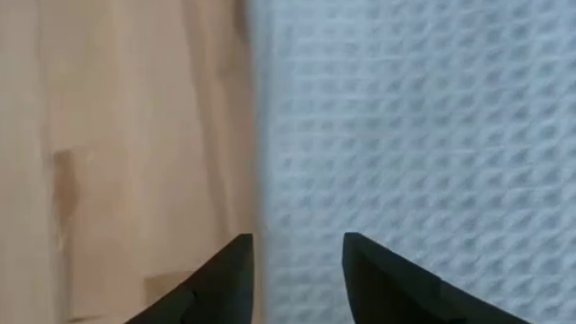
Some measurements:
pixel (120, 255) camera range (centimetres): 16.0
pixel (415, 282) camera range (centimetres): 7.5
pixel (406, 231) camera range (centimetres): 13.3
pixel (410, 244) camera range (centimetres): 13.2
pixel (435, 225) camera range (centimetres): 13.1
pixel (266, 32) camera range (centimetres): 15.3
